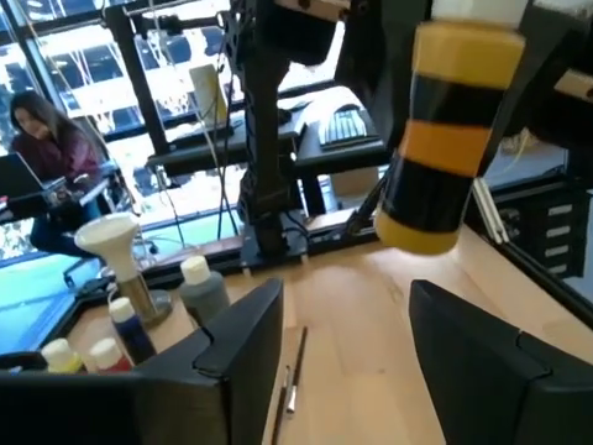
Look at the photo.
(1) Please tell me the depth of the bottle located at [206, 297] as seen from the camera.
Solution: I'd say 0.434 m.
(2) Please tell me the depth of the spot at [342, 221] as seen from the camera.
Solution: I'd say 0.800 m.
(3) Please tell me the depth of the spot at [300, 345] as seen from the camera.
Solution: I'd say 0.521 m.
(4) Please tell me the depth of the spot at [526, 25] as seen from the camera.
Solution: I'd say 0.155 m.
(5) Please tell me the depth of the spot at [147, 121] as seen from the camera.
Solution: I'd say 1.169 m.
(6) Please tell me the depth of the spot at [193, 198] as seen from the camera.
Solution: I'd say 3.255 m.
